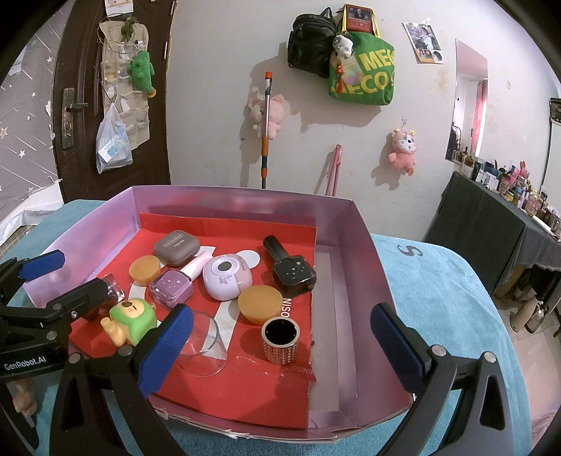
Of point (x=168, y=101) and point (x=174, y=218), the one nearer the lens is point (x=174, y=218).
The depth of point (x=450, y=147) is 0.90 metres.
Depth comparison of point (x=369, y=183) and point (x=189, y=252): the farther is point (x=369, y=183).
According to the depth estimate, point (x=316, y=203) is 0.24 metres from the camera.
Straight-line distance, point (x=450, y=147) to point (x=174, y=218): 1.43 metres.
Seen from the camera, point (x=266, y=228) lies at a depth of 0.26 metres.
